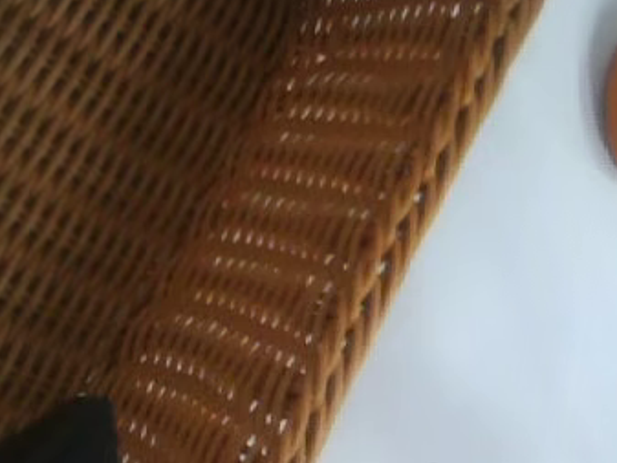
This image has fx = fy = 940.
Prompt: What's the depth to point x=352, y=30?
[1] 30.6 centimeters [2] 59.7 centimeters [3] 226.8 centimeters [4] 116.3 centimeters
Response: 1

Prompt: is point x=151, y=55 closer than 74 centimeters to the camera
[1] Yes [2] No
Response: 1

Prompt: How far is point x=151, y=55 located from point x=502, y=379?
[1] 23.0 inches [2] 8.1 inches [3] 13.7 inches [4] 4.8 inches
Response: 2

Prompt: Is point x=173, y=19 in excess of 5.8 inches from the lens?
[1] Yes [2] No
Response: 1

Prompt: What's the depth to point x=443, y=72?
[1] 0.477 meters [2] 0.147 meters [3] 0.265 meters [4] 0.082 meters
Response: 3

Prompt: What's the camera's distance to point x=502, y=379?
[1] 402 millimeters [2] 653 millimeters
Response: 1

